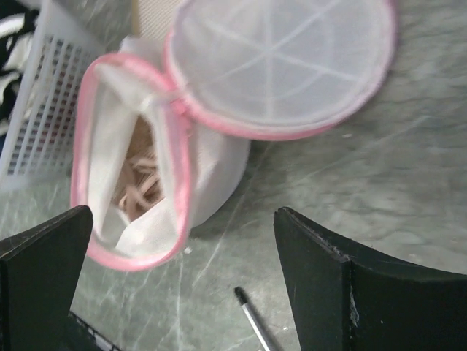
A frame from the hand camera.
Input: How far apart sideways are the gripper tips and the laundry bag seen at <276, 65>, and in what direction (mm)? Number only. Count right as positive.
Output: +67
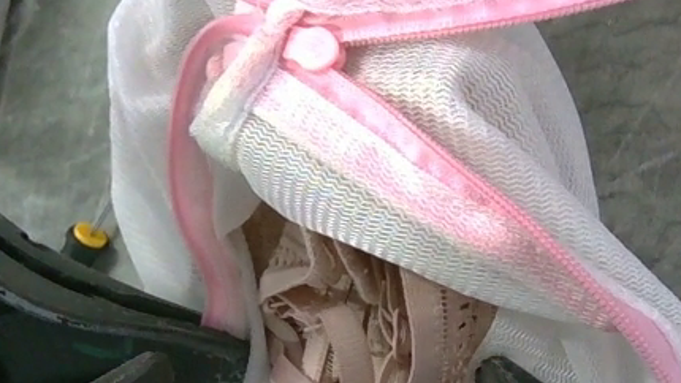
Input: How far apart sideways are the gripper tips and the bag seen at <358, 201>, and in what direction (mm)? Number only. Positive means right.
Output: +7
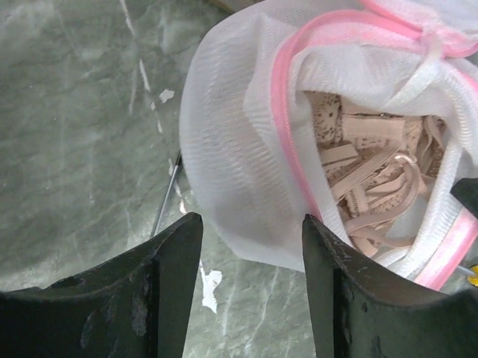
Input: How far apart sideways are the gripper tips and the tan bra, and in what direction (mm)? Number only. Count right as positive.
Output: +71
